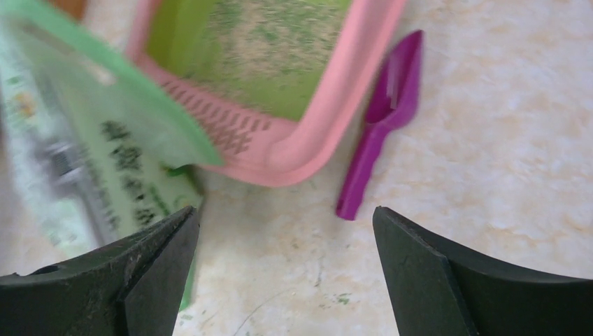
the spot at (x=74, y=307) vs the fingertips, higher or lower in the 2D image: Lower.
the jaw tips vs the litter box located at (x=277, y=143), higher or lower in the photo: Lower.
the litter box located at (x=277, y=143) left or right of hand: Left.
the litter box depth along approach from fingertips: 12.4 centimetres.
